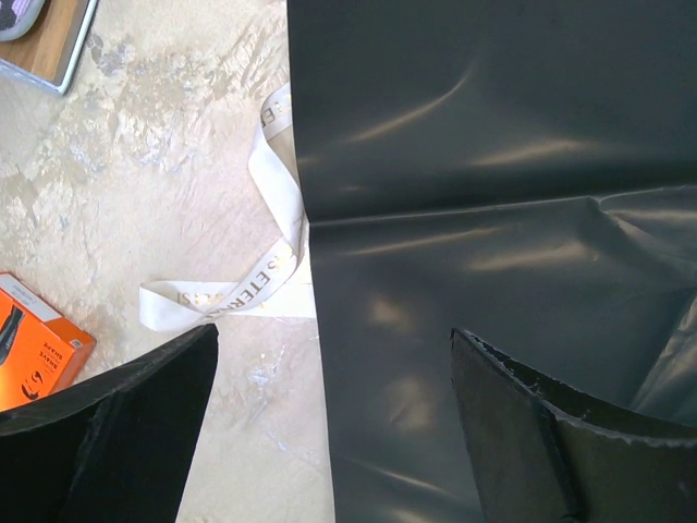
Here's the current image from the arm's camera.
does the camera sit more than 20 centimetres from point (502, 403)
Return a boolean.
False
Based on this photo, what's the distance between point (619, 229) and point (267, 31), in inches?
10.7
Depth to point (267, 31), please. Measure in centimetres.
29.5
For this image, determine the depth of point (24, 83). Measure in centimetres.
33.1
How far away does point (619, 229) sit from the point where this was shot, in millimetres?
271
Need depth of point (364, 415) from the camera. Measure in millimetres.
312
